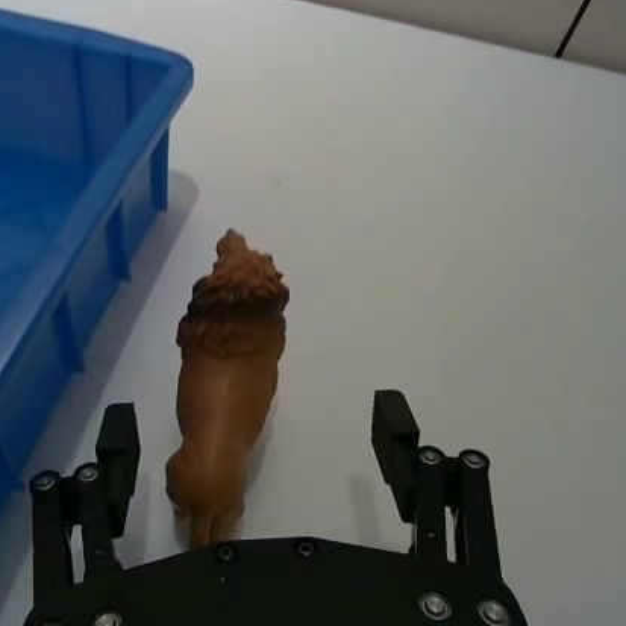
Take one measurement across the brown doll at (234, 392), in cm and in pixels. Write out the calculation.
Actual size ≈ 3.0 cm
Opposite edges: (178, 382), (272, 399)
Size in the image = √((272 − 178)² + (399 − 382)²) = 96 px
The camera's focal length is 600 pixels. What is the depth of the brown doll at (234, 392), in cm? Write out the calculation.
Depth = focal length × actual size / size in the image = 600 × 3.0 / 96 = 18.8 cm
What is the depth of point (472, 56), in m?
0.43
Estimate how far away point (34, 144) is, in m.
0.30
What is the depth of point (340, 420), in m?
0.23
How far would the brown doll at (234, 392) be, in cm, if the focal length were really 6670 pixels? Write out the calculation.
Depth = focal length × actual size / size in the image = 6670 × 3.0 / 96 = 208.4 cm
